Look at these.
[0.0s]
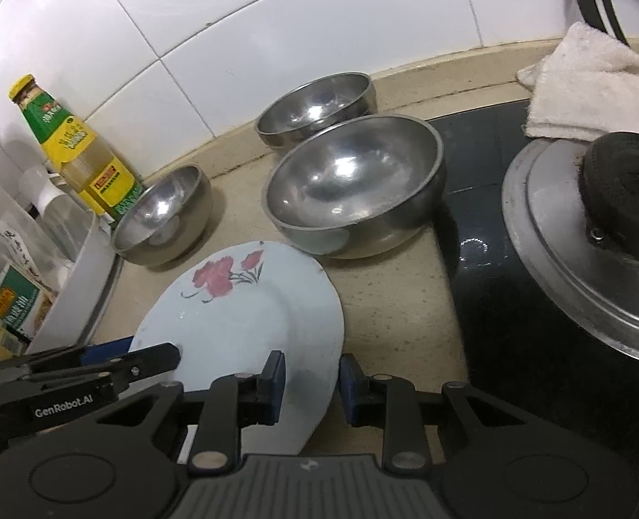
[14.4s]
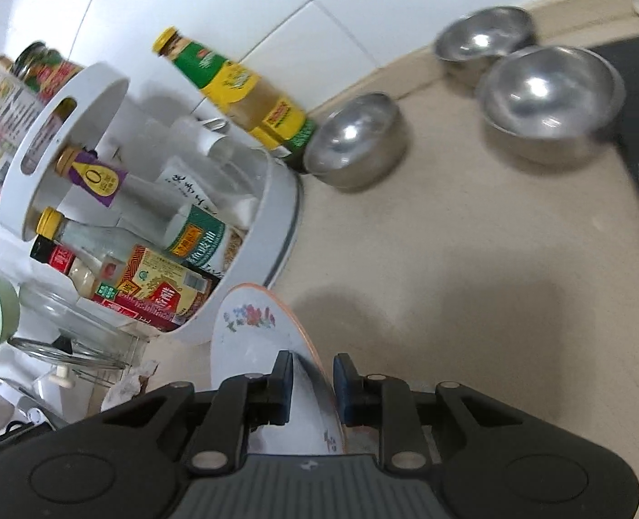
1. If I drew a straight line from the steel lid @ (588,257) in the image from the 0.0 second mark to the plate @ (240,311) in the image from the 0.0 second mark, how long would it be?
19.7 centimetres
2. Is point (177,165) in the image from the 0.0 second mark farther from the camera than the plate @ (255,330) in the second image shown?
yes
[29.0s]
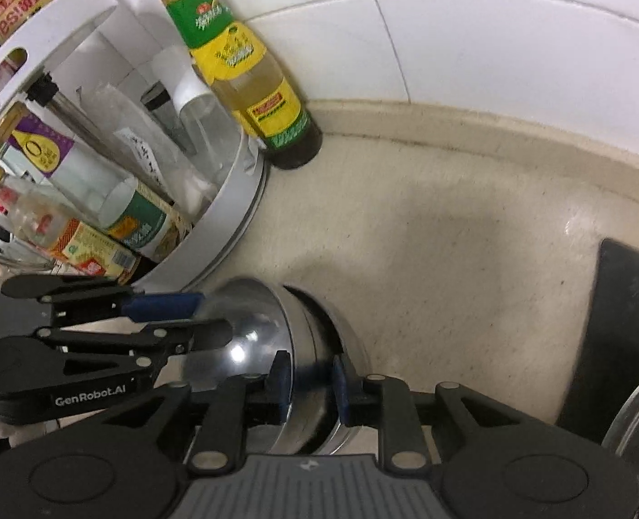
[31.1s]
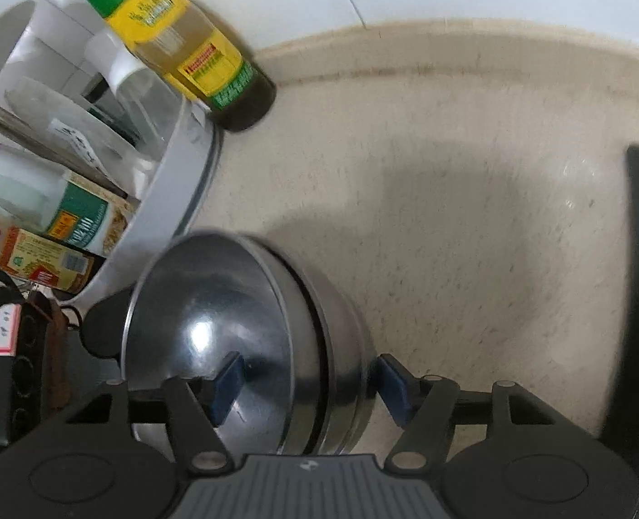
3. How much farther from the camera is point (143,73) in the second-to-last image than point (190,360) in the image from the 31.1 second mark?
27.2 centimetres
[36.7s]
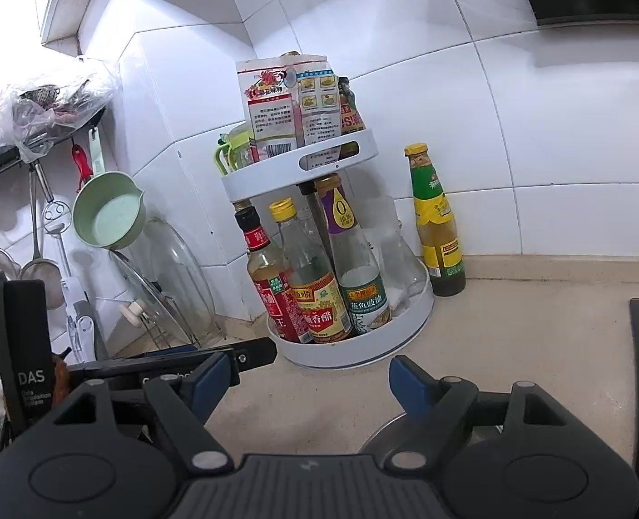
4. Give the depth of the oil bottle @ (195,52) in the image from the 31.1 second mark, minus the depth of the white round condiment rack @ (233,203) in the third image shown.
-10.4 centimetres
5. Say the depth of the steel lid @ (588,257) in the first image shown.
13.3 centimetres
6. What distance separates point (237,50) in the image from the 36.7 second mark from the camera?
61.8 centimetres
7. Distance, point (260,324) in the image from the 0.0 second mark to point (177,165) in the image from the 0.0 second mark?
29.6 centimetres
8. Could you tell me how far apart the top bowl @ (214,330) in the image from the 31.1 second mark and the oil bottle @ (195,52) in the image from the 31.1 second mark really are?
22.6 centimetres
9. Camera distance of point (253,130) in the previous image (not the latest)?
31.4 centimetres
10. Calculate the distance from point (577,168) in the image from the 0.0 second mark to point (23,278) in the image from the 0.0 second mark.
49.0 centimetres
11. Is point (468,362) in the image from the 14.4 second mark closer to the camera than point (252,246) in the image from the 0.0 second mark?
yes
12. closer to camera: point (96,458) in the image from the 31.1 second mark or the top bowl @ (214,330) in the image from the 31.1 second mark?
point (96,458) in the image from the 31.1 second mark
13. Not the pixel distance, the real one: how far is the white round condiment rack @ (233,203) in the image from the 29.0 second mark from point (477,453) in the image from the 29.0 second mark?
32.0 centimetres
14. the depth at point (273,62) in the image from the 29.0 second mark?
28.9 centimetres
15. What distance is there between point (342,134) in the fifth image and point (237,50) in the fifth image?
39.4 centimetres
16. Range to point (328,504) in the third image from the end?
4.4 centimetres
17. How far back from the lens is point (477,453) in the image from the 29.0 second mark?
5.4 centimetres
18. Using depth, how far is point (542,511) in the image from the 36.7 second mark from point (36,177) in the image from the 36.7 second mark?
86.5 centimetres
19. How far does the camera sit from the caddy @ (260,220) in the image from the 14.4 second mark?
35.4 centimetres
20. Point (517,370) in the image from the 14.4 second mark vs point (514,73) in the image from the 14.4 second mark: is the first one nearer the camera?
yes
